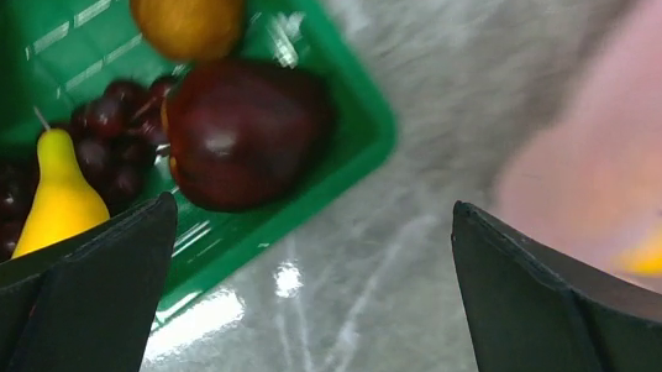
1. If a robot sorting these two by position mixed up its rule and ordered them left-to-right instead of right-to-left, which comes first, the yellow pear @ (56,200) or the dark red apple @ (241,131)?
the yellow pear
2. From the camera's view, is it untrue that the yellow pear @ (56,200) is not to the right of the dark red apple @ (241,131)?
no
